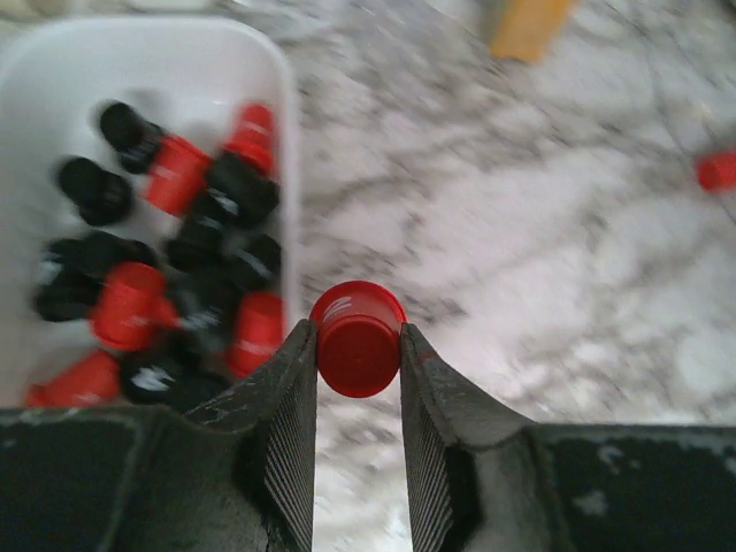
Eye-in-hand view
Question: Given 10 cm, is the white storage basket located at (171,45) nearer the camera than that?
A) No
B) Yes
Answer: A) No

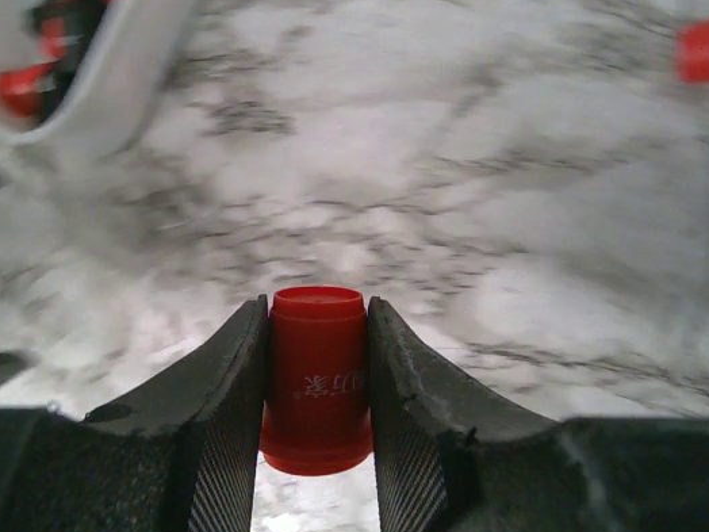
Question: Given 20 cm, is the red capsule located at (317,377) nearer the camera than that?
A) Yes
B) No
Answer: A) Yes

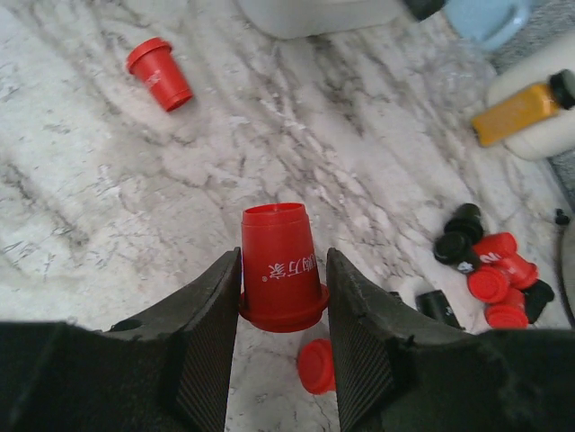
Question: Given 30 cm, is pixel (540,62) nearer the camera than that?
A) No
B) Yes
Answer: A) No

